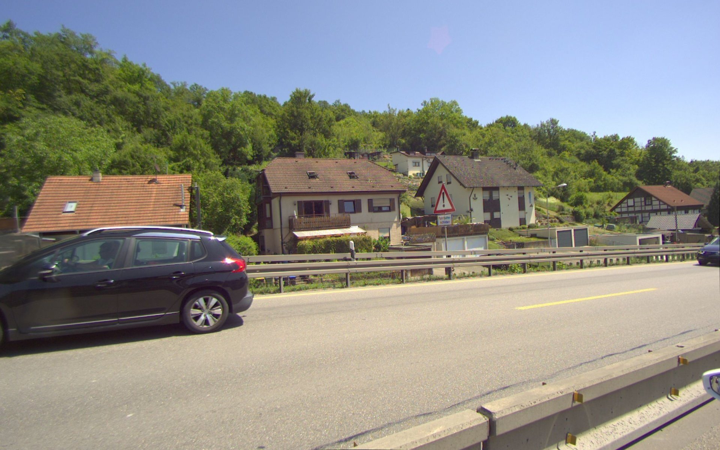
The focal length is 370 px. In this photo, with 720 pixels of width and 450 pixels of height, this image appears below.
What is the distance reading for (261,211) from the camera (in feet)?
114

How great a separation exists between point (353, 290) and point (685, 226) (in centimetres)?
6688

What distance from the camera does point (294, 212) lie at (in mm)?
30765

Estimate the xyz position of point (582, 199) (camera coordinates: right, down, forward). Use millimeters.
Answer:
(46332, -5767, 77657)

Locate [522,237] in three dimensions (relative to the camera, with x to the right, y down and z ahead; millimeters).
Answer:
(17780, 1070, 41138)

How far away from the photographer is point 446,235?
1482 inches

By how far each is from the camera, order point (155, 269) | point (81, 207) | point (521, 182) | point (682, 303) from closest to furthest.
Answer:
point (155, 269) → point (682, 303) → point (81, 207) → point (521, 182)

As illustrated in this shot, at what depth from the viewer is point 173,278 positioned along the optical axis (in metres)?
5.21

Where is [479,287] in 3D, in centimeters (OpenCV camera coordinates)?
(305, 151, 969)

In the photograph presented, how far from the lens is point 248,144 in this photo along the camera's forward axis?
6767 centimetres

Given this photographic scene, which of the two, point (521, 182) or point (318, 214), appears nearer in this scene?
point (318, 214)

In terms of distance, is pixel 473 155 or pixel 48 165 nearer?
pixel 48 165

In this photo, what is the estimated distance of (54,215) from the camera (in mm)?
27172

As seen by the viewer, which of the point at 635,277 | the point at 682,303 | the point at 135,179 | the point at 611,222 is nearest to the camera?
the point at 682,303

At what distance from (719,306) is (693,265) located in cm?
1114

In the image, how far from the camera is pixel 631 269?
14.2 meters

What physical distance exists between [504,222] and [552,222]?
289 inches

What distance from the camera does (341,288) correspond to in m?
9.52

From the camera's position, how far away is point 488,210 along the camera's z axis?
49971 mm

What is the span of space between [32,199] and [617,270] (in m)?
43.7

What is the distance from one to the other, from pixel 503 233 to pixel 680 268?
1226 inches

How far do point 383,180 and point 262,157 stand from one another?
4634 centimetres

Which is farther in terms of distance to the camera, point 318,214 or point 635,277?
point 318,214
